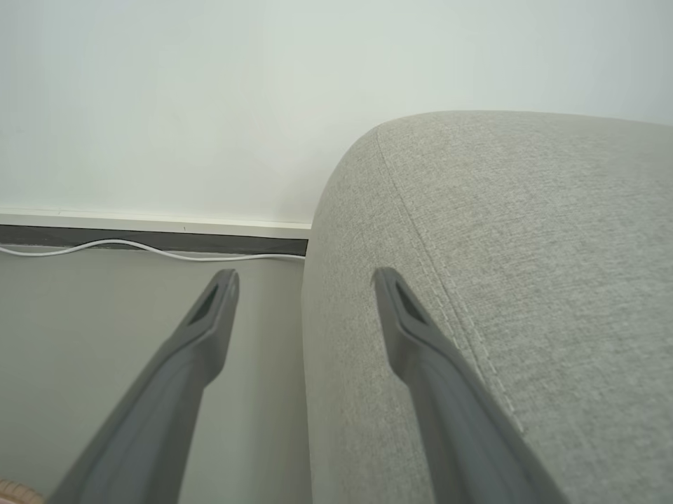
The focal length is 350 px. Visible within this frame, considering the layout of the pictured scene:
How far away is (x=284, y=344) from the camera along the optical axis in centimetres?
45.5

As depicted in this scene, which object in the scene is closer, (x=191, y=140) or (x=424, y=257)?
(x=424, y=257)

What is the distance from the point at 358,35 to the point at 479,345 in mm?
370

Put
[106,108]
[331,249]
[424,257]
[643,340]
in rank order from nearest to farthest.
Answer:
[643,340] → [424,257] → [331,249] → [106,108]

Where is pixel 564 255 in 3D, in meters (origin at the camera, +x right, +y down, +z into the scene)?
(0.097, 0.002, 0.159)

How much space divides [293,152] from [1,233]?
0.529m

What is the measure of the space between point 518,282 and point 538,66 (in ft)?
1.297

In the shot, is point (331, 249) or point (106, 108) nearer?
point (331, 249)

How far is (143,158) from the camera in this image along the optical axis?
46.2cm

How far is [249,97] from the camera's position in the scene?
1.351 ft

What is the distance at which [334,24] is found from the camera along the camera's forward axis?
1.224 feet

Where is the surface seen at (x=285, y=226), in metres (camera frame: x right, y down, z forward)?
(-0.081, -0.041, 0.551)

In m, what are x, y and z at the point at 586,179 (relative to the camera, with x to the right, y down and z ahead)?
(0.136, -0.040, 0.202)

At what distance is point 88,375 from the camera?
0.376 meters

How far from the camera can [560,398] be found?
120 mm

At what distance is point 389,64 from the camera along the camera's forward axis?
412mm

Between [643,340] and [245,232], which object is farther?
[245,232]

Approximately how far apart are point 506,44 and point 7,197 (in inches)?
29.19

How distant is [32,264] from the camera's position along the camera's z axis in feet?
1.639

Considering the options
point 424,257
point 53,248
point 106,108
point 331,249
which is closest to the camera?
point 424,257

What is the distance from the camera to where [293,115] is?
1.428 ft

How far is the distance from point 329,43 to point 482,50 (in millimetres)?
176

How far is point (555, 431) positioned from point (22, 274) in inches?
26.47
